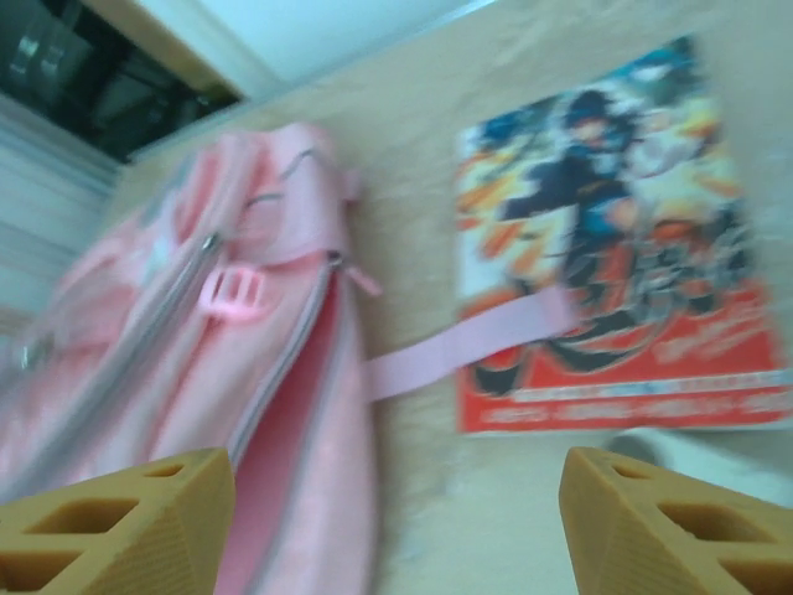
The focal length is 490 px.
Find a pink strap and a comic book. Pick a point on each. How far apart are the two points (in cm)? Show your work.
Pink strap: at (471, 341), depth ~ 27.7 cm
Comic book: at (620, 237), depth ~ 24.8 cm
Gap across the image ~ 9.1 cm
Depth gap = 27.7 - 24.8 = 2.9 cm
Straight-line distance = sqrt(gap across the image**2 + depth gap**2) = sqrt(9.1**2 + 2.9**2) = 9.6 cm
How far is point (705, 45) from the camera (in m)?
0.277
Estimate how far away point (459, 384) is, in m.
0.271
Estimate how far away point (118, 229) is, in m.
0.454
